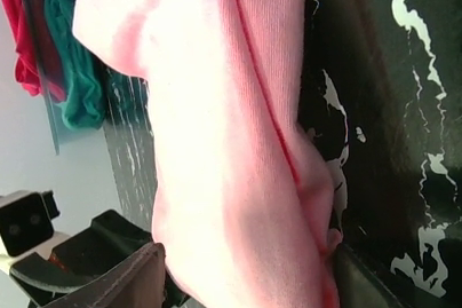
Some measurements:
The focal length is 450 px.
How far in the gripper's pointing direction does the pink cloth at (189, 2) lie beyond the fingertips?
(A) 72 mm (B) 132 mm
A
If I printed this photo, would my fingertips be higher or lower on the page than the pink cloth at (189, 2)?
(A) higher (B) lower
B
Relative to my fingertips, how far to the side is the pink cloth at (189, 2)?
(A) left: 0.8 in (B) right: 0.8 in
A
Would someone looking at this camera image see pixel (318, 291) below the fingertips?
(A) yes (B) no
A
